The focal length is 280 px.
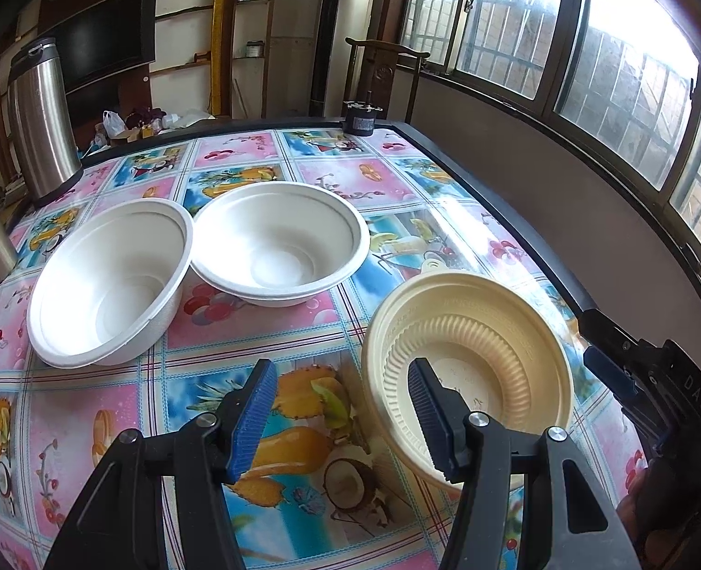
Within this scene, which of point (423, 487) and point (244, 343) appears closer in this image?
point (423, 487)

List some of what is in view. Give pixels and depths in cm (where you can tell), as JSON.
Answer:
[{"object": "fruit-print bench", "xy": [309, 181]}, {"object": "cream ribbed bowl", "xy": [466, 357], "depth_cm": 19.6}]

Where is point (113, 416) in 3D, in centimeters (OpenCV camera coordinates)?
(-15.3, 8.5, 12.1)

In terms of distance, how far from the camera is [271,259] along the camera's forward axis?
231 millimetres

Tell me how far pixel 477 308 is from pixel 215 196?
0.290 meters

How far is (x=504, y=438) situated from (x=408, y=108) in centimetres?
171.3

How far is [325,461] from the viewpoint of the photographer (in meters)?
0.138

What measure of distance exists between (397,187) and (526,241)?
7.31 inches

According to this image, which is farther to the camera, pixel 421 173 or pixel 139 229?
pixel 421 173

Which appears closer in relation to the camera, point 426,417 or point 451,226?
point 426,417

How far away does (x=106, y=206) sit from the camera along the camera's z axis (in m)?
0.260

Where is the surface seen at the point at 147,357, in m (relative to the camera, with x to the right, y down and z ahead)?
(-0.139, 0.049, 0.154)

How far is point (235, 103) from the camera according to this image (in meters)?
1.728

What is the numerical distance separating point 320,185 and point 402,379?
0.821ft

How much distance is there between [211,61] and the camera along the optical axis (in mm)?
1395

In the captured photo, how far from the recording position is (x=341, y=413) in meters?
0.158

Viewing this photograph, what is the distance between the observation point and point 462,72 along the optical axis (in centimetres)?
113.3

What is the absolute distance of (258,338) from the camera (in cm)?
18.2
